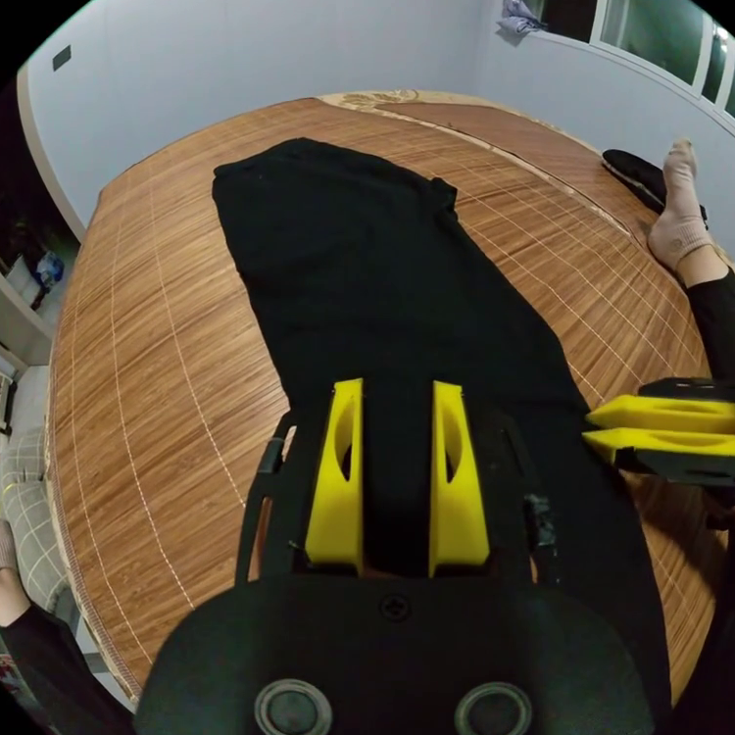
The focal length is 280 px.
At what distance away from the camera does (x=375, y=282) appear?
0.23m

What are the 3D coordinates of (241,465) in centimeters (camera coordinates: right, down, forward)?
(-8.5, 6.3, 16.7)

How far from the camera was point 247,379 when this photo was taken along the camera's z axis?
0.651 feet

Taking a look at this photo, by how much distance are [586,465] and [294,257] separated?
30.1cm

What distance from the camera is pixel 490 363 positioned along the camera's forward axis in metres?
0.19

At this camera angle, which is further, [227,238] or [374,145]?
[374,145]

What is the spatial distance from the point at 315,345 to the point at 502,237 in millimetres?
250

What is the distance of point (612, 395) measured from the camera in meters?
0.18

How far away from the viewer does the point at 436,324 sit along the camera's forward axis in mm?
206

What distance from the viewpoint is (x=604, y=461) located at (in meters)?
0.14

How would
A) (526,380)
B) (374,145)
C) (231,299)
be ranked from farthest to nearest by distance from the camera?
(374,145)
(231,299)
(526,380)

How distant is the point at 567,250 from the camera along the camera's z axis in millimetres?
277

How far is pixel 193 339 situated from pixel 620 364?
398 mm

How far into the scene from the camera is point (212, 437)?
0.18m

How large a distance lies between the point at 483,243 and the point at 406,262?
0.11 m

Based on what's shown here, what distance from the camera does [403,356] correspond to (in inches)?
7.69

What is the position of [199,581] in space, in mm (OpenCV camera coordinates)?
(-113, 133, 126)

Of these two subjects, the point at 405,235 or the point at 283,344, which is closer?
the point at 283,344

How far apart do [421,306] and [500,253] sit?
136mm

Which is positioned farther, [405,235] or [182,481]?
[405,235]

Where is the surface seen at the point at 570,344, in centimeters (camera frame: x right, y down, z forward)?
(18.3, -2.5, 20.9)

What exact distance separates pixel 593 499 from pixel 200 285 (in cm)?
38.9

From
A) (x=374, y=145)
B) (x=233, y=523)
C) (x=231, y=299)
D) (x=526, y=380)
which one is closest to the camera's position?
(x=233, y=523)
